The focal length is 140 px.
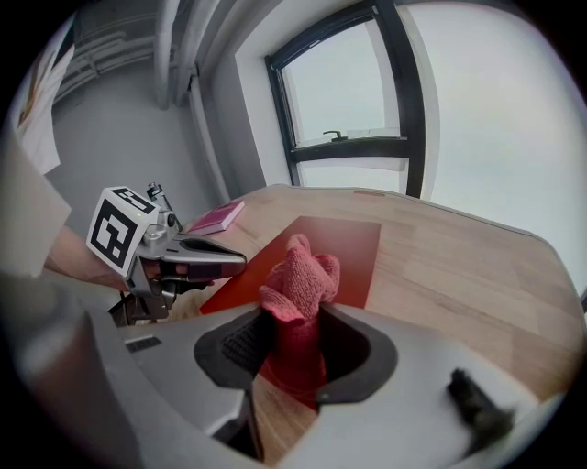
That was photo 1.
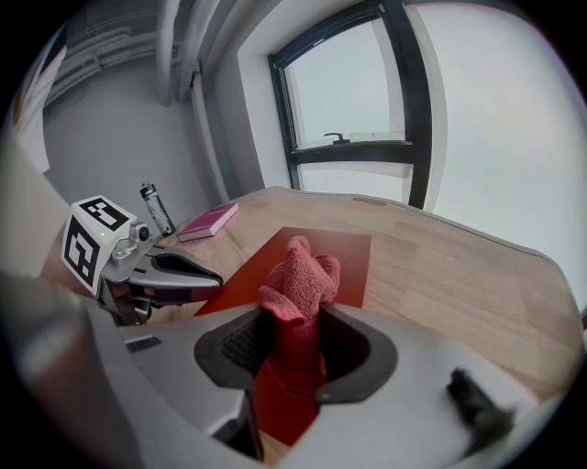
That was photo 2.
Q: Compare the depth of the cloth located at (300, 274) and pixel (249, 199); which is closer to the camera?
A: the cloth located at (300, 274)
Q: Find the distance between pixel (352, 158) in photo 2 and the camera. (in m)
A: approx. 0.724m
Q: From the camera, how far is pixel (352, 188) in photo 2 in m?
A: approx. 0.850m
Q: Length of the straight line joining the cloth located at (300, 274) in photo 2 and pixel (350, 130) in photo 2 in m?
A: approx. 0.936m
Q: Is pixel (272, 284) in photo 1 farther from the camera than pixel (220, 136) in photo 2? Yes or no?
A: no
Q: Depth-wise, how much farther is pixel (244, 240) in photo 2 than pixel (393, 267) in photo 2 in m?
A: approx. 0.151m
